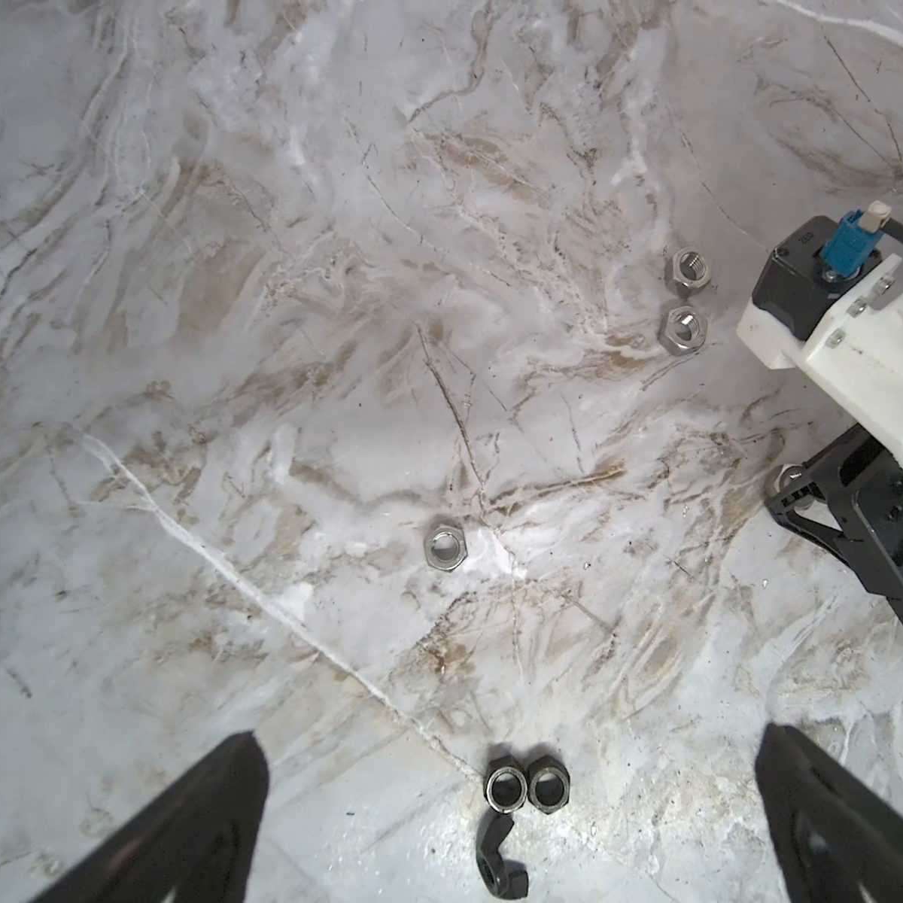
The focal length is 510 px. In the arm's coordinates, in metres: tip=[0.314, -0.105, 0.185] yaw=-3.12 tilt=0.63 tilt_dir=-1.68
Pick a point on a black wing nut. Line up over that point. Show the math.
Black wing nut: pixel (493, 863)
Spot straight below the gripper: (476, 635)
Offset right in the picture ≈ 0.009 m
Offset up in the picture ≈ -0.098 m
Picture right, in the arm's axes = (cos(yaw), sin(yaw)) = (cos(-3.12), sin(-3.12)) = (-1.000, -0.022)
Picture up, in the arm's axes = (-sin(yaw), cos(yaw)) = (0.022, -1.000)
Move = offset right × picture right + offset up × picture up = 0.009 × (-1.000, -0.022) + (-0.098) × (0.022, -1.000) = (-0.011, 0.098) m
New position = tip + move = (0.314, -0.105) + (-0.011, 0.098) = (0.303, -0.007) m
Length of the move = √((-0.011)² + 0.098²) = 0.099 m
Lined up before moving (within 0.02 m)? 0.099 ≥ 0.02, so no
